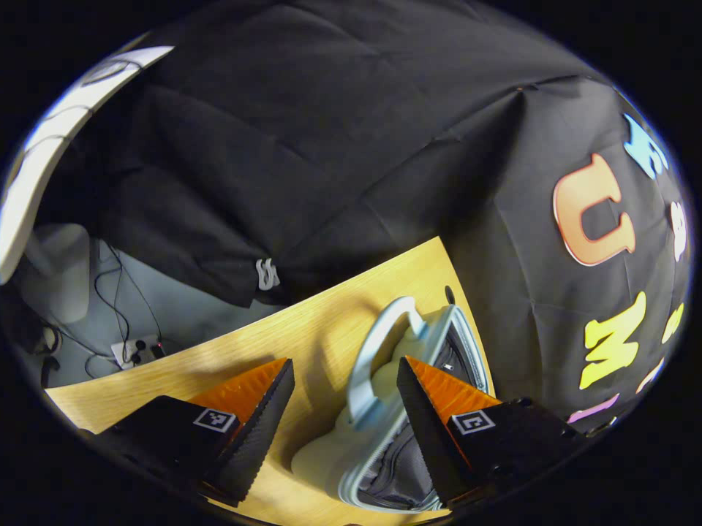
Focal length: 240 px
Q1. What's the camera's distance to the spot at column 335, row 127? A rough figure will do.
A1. 0.42 metres

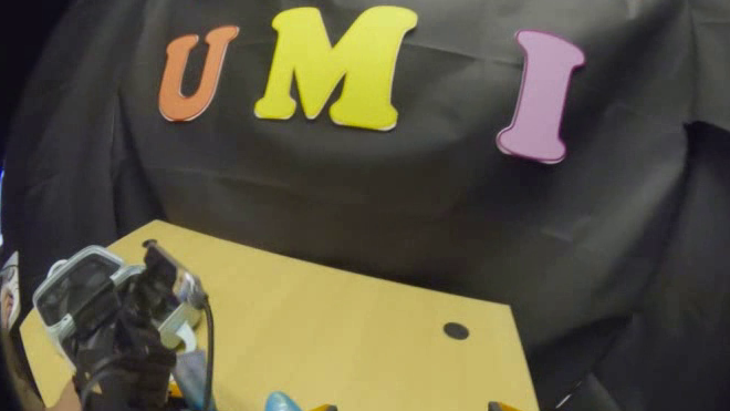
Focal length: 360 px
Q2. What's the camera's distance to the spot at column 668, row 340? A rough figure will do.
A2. 0.64 metres

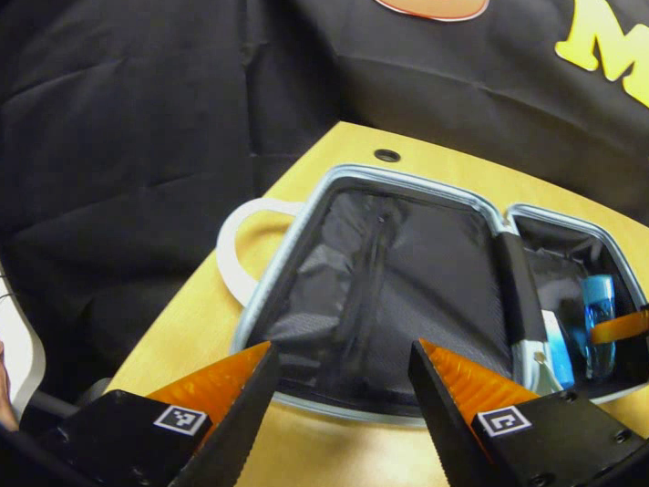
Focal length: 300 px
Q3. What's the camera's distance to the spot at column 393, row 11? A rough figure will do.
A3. 0.38 metres

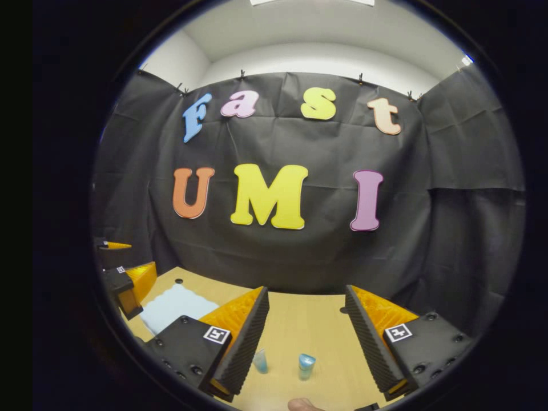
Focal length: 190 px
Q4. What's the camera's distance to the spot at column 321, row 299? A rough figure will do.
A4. 0.78 metres

